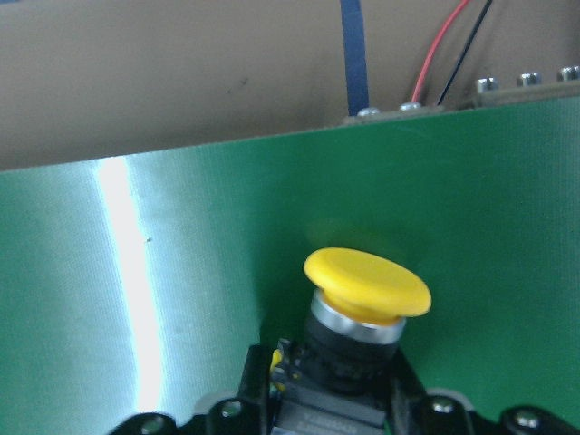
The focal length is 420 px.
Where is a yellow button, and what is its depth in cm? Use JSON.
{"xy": [367, 287], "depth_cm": 12.9}
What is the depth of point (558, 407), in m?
0.155
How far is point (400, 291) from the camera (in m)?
0.131
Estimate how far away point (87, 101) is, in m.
0.217
